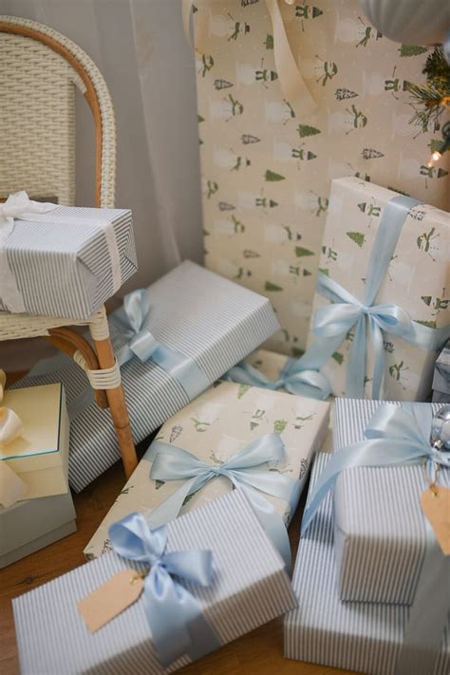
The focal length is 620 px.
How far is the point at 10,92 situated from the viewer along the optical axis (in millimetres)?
1244

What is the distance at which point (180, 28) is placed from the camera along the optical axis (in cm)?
143

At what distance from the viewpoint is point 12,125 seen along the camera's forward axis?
1268 millimetres

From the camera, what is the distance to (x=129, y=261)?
1.13 m

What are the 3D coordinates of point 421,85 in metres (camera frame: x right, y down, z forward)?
(0.36, -0.46, 1.13)

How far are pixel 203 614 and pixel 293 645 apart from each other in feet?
0.65

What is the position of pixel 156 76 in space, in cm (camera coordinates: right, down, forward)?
(-16, -61, 146)

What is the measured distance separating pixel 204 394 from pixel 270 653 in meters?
0.51

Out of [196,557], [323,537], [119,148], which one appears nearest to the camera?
[196,557]

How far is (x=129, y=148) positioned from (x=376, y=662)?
1215 millimetres

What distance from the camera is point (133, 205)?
1604 millimetres

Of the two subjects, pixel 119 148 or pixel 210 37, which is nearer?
pixel 210 37

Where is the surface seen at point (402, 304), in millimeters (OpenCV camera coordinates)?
(344, -65, 1210)

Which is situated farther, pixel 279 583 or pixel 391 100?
pixel 391 100

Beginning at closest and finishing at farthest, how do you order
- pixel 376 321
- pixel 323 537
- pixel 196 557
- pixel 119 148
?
1. pixel 196 557
2. pixel 323 537
3. pixel 376 321
4. pixel 119 148

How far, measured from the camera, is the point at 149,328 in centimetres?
139

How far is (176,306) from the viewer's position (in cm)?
143

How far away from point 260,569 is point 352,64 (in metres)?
0.92

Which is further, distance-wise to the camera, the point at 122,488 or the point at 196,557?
the point at 122,488

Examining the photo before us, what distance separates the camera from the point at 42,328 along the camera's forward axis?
1072 mm

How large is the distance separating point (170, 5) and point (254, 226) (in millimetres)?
523

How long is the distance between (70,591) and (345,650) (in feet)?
1.41

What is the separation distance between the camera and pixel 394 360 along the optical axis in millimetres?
1261
